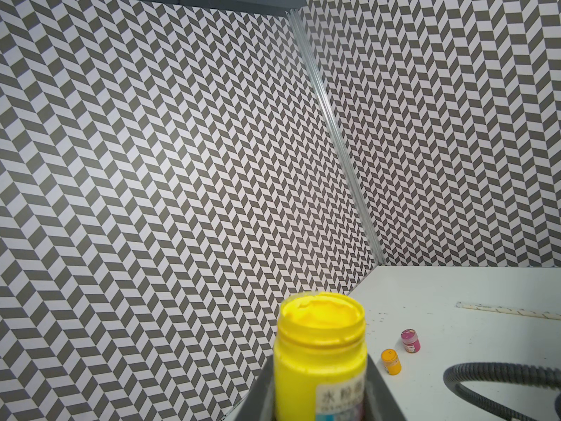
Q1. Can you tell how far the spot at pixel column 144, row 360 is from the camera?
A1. 20.4 inches, roughly.

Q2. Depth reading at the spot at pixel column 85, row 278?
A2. 19.4 inches, roughly.

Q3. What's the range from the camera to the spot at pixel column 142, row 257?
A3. I'd estimate 21.4 inches.

